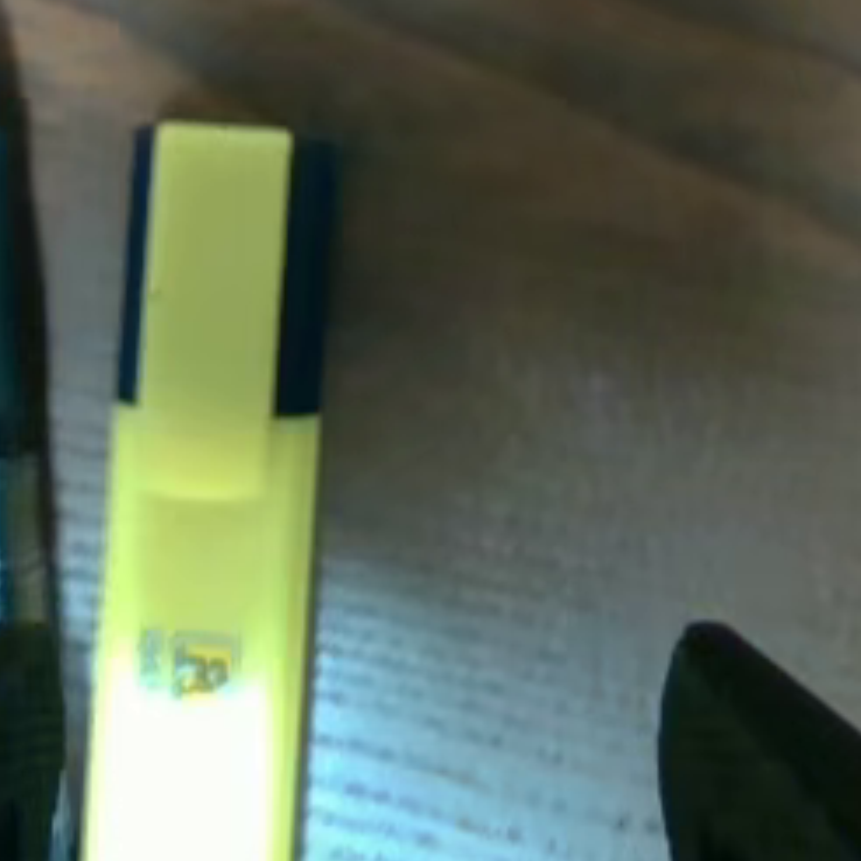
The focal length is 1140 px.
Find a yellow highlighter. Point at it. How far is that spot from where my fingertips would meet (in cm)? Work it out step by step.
Where the fingertips would meet: pixel (341, 684), depth ≈ 9.5 cm
Yellow highlighter: pixel (215, 449), depth ≈ 12.9 cm
Forward = object depth - fingertip depth = 12.9 - 9.5 = 3.4 cm
Right of the fingertips ≈ -1.5 cm
Down from the fingertips ≈ -1.5 cm
Straight-line distance = √(forward² + right² + down²) = √(3.4² + (-1.5)² + (-1.5)²) = 4.0 cm
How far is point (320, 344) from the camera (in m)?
0.134
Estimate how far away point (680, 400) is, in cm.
14.2
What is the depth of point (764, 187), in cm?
14.1
